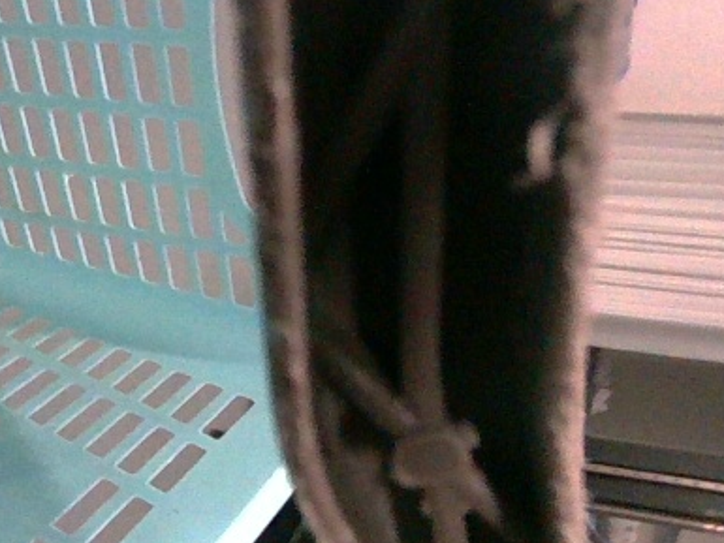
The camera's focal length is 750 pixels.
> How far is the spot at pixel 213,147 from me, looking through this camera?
278 mm
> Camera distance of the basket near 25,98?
302 mm
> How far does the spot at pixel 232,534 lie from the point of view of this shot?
234 mm
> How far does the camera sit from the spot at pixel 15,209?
334 mm
